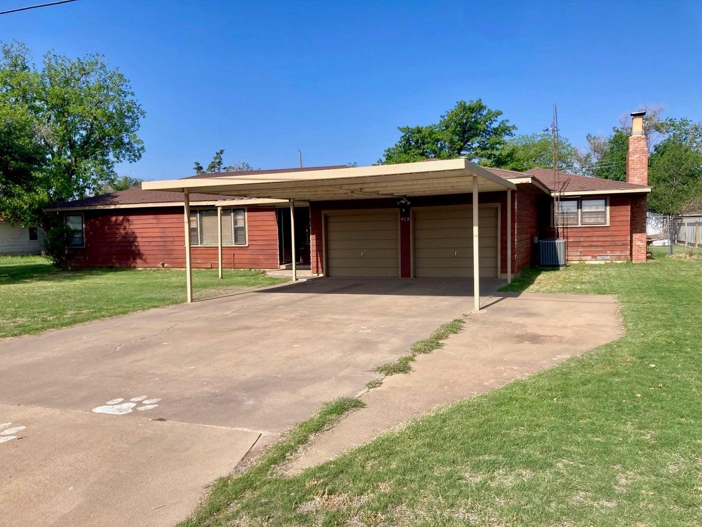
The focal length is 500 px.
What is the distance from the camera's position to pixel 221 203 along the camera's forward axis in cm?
1546

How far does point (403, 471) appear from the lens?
2.91 metres

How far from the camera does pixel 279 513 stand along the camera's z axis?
2.58 m

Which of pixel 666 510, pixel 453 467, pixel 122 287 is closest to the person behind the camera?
pixel 666 510

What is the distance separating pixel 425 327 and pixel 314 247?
8.38m

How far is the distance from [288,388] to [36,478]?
6.95ft

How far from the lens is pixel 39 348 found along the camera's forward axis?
6621mm

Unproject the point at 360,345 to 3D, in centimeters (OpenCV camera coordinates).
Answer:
(12, 103, 631)

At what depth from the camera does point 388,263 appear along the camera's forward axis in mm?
14266

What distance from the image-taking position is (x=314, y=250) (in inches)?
599

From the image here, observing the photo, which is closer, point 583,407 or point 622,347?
point 583,407

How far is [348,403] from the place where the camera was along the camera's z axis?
4.16m

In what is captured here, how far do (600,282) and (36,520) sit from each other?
11.3 m

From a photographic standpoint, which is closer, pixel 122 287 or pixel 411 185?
pixel 411 185

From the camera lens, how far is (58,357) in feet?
20.1

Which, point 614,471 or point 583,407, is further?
point 583,407

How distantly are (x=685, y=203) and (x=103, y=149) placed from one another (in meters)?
37.7

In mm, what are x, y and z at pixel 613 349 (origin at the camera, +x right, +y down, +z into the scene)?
(2869, 942, 5457)

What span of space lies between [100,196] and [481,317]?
1873cm

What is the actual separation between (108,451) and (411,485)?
2116mm

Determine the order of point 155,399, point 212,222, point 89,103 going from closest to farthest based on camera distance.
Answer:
point 155,399 → point 212,222 → point 89,103

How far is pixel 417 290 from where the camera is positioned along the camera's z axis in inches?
444

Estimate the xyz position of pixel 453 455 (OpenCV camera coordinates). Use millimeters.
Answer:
(630, 1180, 3072)
